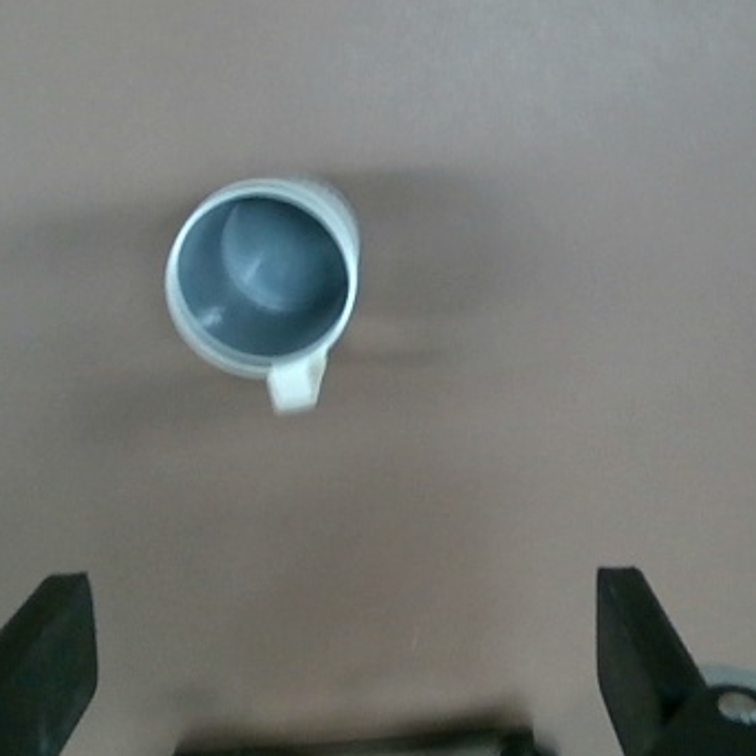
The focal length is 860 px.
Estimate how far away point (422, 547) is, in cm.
49.4
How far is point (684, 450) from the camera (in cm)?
48.1
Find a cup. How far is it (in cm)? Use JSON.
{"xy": [261, 265], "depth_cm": 45.1}
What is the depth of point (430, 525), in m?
0.49
